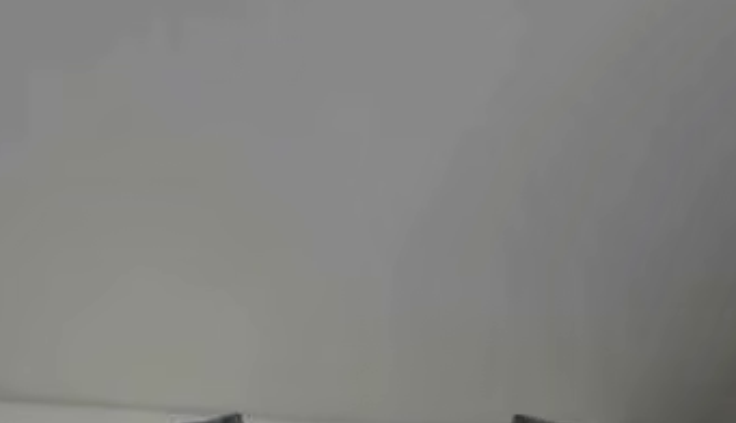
Roughly how far is the spot at pixel (197, 65) from the spot at pixel (74, 342) in the actual scene?
a. 10.6 in
b. 20.4 in
a
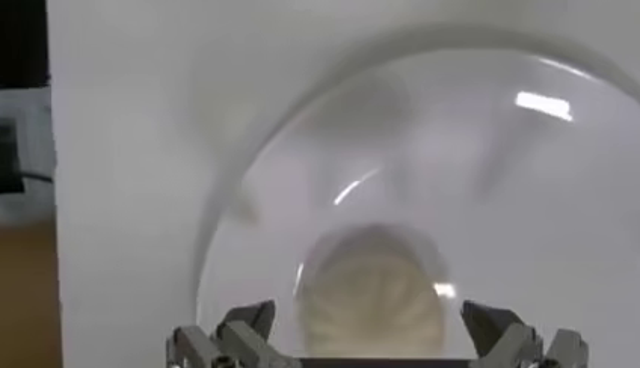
Roughly how far is the spot at pixel (97, 20) from the spot at pixel (381, 116) in the actual scene?
a. 2.4 in
b. 4.1 in
c. 6.9 in
d. 1.4 in
c
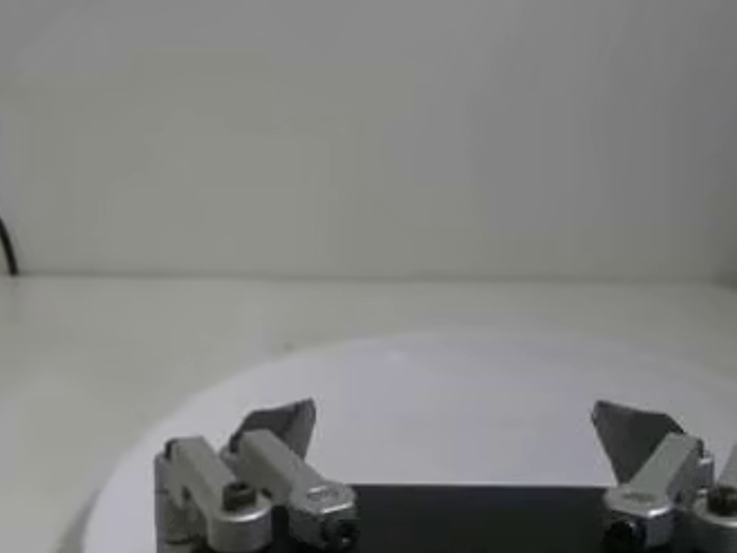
Roughly how far is the spot at pixel (395, 213) from the spot at pixel (619, 50) in the actual scene?
a. 9.1 in
b. 6.0 in
c. 3.9 in
d. 13.8 in
a
